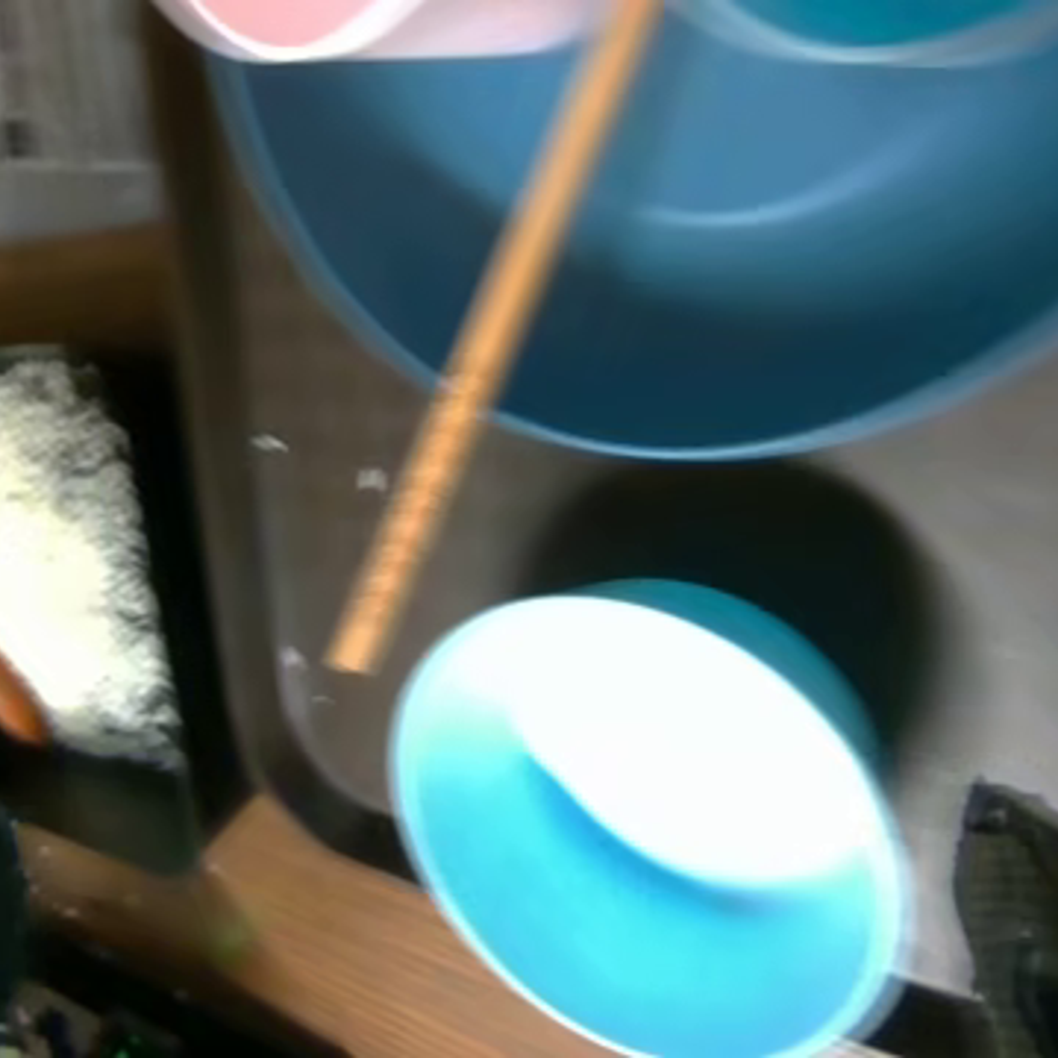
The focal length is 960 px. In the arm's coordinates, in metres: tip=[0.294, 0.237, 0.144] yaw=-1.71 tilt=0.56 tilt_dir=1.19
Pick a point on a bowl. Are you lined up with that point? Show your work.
Bowl: pixel (639, 809)
Where the gripper would land: (816, 510)
Error right in the image ≈ -0.038 m
Error up in the image ≈ -0.092 m
Image right, in the arm's axes = (cos(yaw), sin(yaw)) = (cos(-1.71), sin(-1.71)) = (-0.139, -0.990)
Image up, in the arm's axes = (-sin(yaw), cos(yaw)) = (0.990, -0.139)
Move = error right × image right + error up × image up = -0.038 × (-0.139, -0.990) + (-0.092) × (0.990, -0.139) = (-0.086, 0.050) m
Goal = tip + move = (0.294, 0.237) + (-0.086, 0.050) = (0.208, 0.287) m
Length of the move = √((-0.086)² + 0.050²) = 0.099 m
Lined up (within 0.02 m)? 0.099 ≥ 0.02, so no
